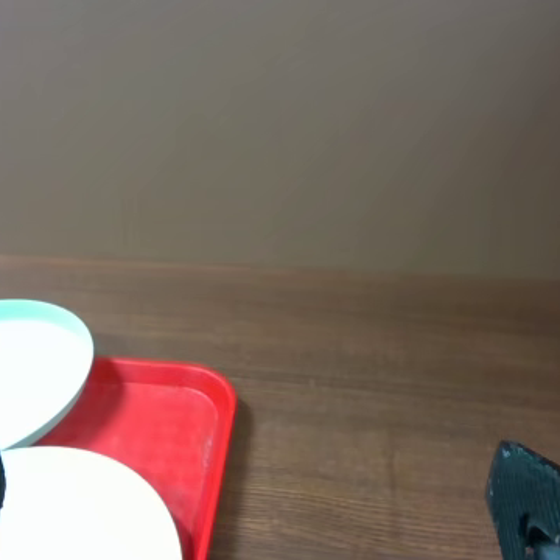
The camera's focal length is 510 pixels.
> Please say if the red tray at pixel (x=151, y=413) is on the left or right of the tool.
left
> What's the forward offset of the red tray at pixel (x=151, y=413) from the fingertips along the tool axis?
Approximately 232mm.
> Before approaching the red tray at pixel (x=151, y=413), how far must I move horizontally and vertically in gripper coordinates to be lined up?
73mm left; 180mm down.
